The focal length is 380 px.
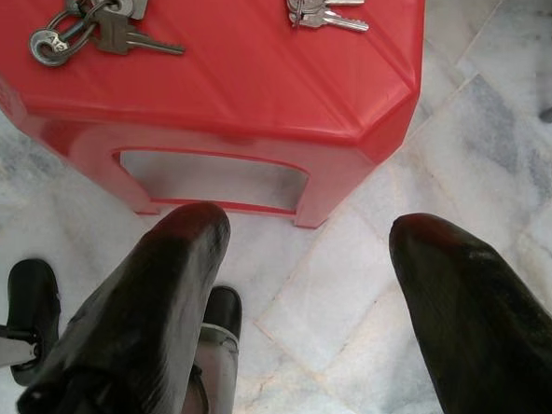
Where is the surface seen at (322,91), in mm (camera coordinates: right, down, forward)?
(28, -70, 225)

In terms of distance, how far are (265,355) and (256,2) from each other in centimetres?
56.6

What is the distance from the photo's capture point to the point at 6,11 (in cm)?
21.4

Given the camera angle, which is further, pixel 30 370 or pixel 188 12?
pixel 30 370

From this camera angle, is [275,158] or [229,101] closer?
[229,101]

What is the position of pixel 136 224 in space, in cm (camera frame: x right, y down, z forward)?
(-23.8, 2.9, 64.1)

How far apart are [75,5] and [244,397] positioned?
615mm

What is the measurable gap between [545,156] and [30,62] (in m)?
0.845

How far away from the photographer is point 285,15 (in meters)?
0.226

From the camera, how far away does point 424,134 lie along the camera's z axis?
0.701 m

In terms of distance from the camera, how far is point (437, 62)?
2.347 feet

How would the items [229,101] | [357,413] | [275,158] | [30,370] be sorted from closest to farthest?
[229,101]
[275,158]
[30,370]
[357,413]

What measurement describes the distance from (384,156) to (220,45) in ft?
0.434

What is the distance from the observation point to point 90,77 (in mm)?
211

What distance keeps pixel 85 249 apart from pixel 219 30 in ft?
1.746

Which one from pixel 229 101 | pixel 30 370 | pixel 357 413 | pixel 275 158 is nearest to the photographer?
pixel 229 101

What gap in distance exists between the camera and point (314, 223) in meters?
0.606

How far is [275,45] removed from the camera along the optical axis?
0.224 meters

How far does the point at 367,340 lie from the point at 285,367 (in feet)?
0.496

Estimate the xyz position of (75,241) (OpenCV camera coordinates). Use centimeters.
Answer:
(-33.8, 5.9, 63.2)

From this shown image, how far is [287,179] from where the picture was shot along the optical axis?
0.661 metres

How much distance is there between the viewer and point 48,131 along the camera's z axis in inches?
9.54
